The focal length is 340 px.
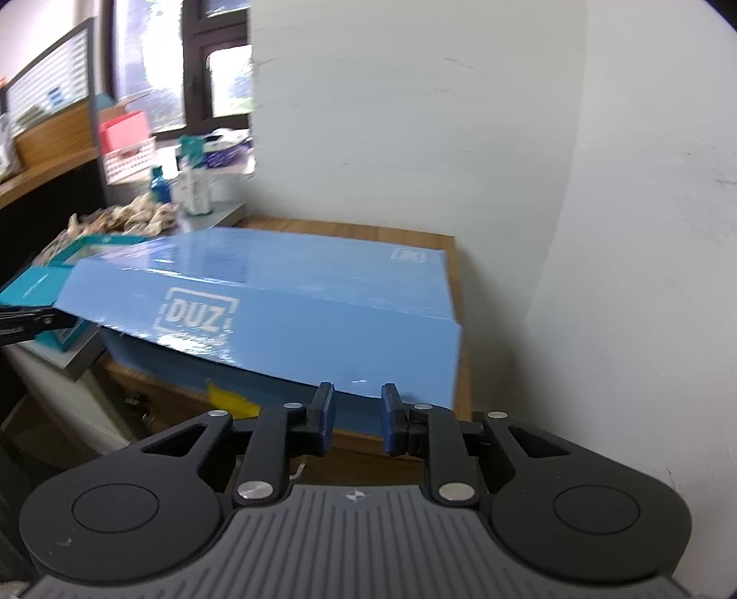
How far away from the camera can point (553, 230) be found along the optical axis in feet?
1.792

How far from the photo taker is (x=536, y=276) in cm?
60.7

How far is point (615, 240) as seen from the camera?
349 mm

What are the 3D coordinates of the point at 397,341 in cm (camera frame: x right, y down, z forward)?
(2.5, 2.0, 20.9)

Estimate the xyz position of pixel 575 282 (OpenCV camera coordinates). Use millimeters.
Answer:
(346, -41, 463)

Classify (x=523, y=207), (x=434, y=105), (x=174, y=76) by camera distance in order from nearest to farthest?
(x=434, y=105) < (x=523, y=207) < (x=174, y=76)

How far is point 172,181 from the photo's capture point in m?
0.641

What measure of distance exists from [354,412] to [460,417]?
0.101 m

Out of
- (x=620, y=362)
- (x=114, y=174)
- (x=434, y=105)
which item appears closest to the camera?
(x=620, y=362)

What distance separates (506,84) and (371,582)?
60.2 cm

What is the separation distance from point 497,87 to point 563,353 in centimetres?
44.5

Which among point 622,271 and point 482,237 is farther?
point 482,237

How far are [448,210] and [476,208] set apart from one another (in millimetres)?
51

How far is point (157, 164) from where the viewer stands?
833 millimetres

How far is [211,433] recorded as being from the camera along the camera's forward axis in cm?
7.6

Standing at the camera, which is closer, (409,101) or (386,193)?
(409,101)

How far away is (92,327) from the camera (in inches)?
12.23

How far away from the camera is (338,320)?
0.214 metres

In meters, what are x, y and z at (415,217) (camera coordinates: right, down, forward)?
(0.105, -0.163, 0.599)

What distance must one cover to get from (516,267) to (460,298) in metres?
0.254

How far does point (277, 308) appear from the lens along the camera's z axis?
221 millimetres

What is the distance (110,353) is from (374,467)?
318 millimetres

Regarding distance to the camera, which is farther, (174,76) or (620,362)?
(174,76)
